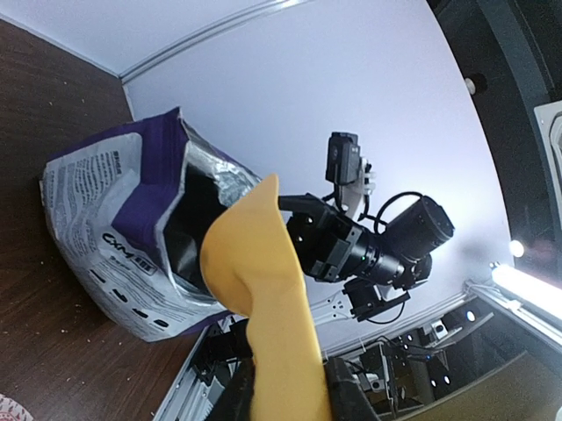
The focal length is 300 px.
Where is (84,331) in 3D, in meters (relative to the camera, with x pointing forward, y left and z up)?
(0.310, 0.272, -0.150)

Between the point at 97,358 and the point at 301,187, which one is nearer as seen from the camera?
the point at 97,358

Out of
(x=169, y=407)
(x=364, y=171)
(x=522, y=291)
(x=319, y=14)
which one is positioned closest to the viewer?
(x=364, y=171)

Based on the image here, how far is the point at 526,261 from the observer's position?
2102 mm

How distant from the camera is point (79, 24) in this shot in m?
0.418

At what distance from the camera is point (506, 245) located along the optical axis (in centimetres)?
79.7

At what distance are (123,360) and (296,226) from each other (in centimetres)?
32.8

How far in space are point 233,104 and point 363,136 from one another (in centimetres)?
36.3

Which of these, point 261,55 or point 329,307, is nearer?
point 329,307

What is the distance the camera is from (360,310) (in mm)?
586

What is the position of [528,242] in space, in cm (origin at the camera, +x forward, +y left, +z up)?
(213.3, -223.6, -21.7)

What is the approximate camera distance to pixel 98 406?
10.52 inches

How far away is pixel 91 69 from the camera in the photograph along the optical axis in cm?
53.3

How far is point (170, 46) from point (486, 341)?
4.576 m

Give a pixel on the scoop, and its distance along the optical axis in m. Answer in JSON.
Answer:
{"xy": [263, 297], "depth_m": 0.104}

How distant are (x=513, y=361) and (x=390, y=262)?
3.456 metres

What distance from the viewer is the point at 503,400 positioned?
6.353ft

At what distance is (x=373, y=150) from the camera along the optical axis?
76.6 cm
